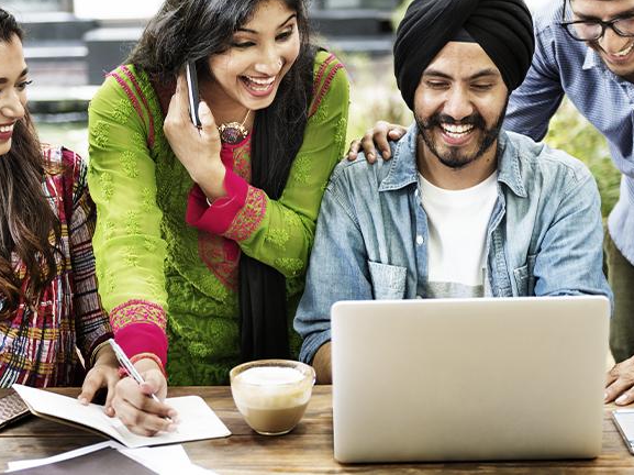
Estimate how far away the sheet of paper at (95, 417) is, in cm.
247.3
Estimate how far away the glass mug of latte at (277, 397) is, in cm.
245.3
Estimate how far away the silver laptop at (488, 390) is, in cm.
233.7
